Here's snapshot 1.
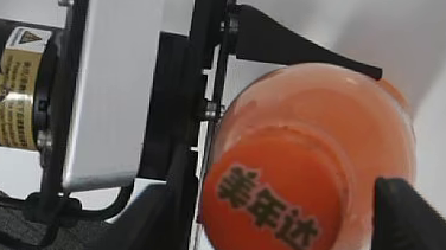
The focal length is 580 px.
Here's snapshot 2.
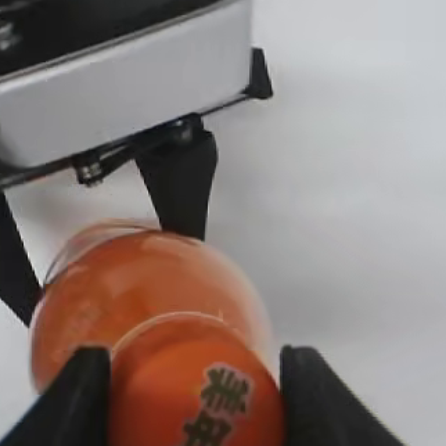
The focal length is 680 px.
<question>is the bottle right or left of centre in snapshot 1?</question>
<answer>right</answer>
